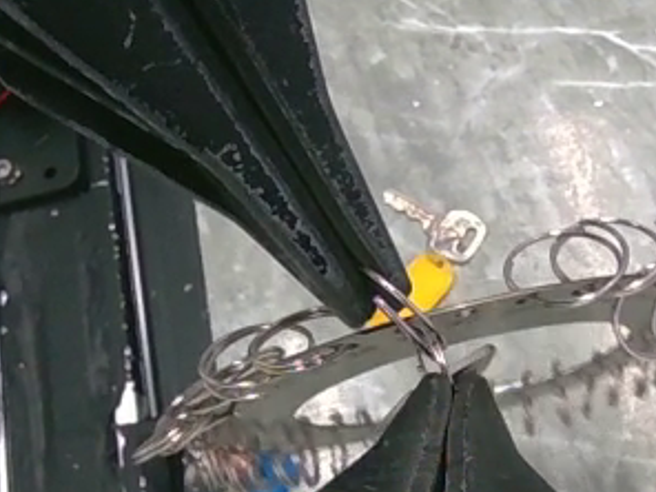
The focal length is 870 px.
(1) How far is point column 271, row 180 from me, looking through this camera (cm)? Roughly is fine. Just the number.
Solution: 13
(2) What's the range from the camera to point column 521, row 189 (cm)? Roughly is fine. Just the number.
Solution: 41
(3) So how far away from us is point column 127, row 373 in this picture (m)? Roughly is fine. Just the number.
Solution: 0.42
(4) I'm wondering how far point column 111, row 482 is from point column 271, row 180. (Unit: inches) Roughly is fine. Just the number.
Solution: 12
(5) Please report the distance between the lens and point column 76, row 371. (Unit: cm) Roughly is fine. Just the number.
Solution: 43
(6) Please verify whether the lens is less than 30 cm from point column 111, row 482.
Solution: No
